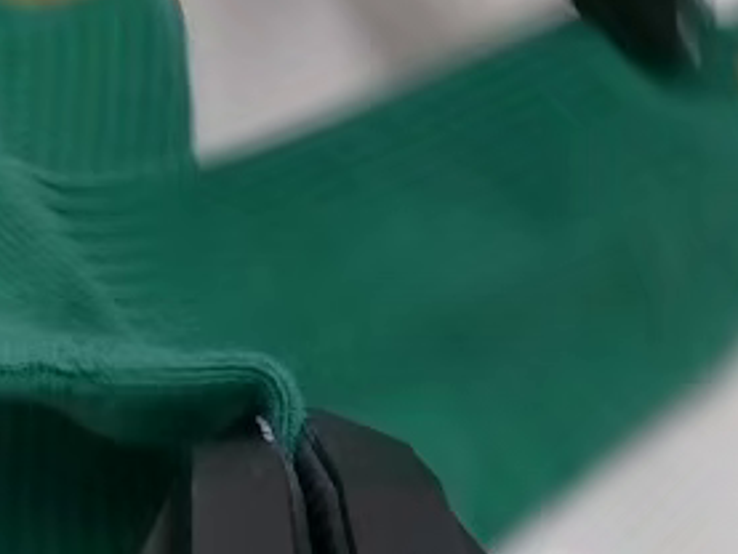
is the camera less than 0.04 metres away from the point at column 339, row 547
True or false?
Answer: false
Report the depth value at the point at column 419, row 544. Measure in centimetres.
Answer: 7 centimetres
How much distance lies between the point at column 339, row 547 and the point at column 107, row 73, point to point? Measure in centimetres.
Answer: 12 centimetres
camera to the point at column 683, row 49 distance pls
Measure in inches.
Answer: 7 inches
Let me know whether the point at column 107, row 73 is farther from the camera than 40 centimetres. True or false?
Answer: false
